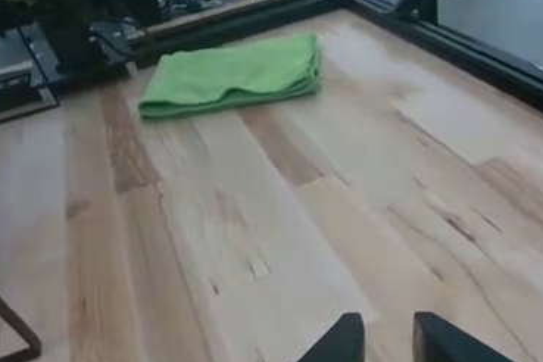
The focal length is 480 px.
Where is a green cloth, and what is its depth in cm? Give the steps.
Pixel: (259, 72)
Edges: (147, 89), (318, 63)
Span in pixels = √((318 - 147)² + (89 - 63)²) = 173 px
Actual span ≈ 19.0 cm
Depth = focal length × actual span / span in pixels = 480 × 19.0 / 173 = 52.7 cm
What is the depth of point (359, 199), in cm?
36.0
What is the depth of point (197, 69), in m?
0.557
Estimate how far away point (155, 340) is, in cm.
28.8
